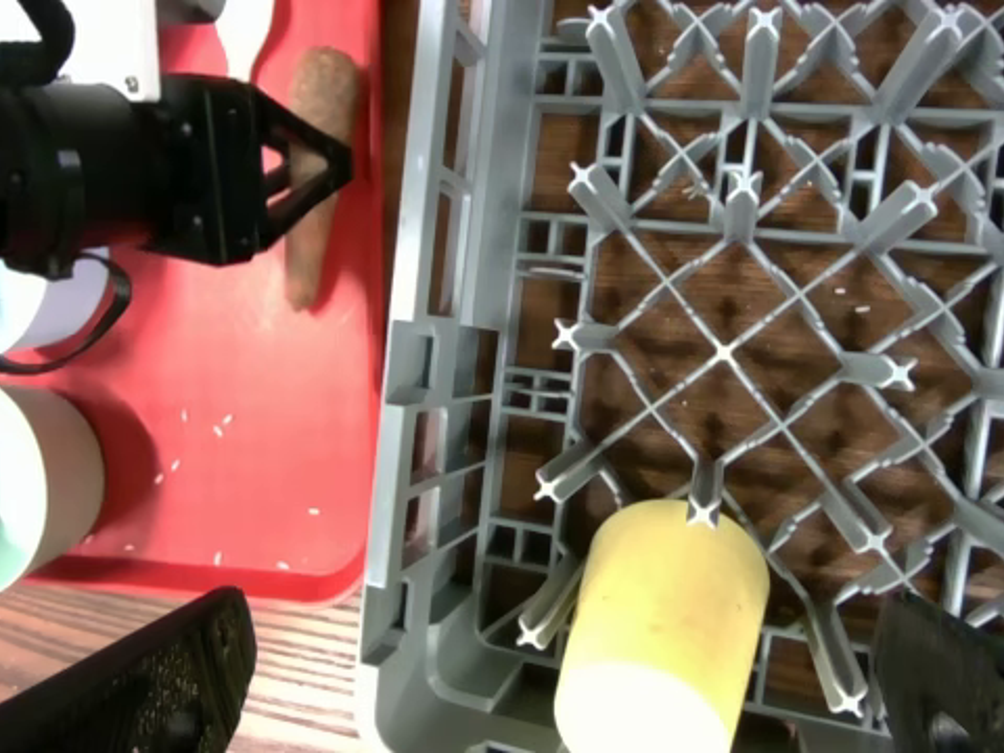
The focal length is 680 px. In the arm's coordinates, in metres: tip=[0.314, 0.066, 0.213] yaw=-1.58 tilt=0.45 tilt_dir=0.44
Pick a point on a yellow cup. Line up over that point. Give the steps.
Yellow cup: at (664, 615)
Where the gripper would land: (663, 442)
Gap right in the image: about 0.007 m
Gap up in the image: about -0.038 m
Image right, in the arm's axes = (cos(yaw), sin(yaw)) = (cos(-1.58), sin(-1.58)) = (-0.009, -1.000)
Image up, in the arm's axes = (-sin(yaw), cos(yaw)) = (1.000, -0.009)
Move = gap right * image right + gap up * image up = 0.007 * (-0.009, -1.000) + (-0.038) * (1.000, -0.009) = (-0.038, -0.007) m
New position = tip + move = (0.314, 0.066) + (-0.038, -0.007) = (0.276, 0.059) m
Distance to move = sqrt((-0.038)^2 + (-0.007)^2) = 0.039 m
Lined up before moving (within 0.02 m)? 0.039 >= 0.02, so no
